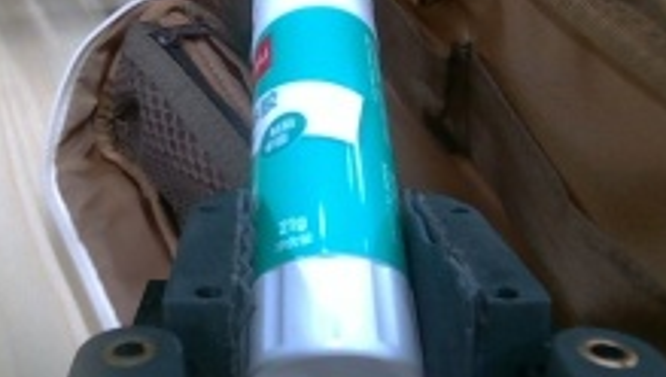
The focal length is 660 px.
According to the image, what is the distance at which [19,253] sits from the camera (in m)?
0.216

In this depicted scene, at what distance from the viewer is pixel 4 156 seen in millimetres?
240

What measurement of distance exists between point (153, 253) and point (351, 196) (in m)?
0.126

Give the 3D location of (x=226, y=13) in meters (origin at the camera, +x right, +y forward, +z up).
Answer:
(-0.037, 0.224, 0.059)

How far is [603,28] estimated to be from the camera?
13.1 centimetres

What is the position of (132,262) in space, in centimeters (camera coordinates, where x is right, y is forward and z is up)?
(-6.4, 20.5, -2.4)

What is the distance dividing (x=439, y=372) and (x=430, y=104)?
109mm

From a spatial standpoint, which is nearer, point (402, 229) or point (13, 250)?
point (402, 229)

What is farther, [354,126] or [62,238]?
[62,238]

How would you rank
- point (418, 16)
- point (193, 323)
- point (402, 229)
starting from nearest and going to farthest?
1. point (193, 323)
2. point (402, 229)
3. point (418, 16)

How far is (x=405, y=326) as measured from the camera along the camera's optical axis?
0.089 metres

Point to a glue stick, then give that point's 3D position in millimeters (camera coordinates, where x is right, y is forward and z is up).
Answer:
[317,147], at (-3, 107, 7)

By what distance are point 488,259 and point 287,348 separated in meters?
0.027

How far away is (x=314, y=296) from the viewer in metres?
0.088

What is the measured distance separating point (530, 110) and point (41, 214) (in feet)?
0.543

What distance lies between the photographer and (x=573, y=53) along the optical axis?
139 mm

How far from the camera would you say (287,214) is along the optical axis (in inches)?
3.84

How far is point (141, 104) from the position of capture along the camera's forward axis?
196 mm
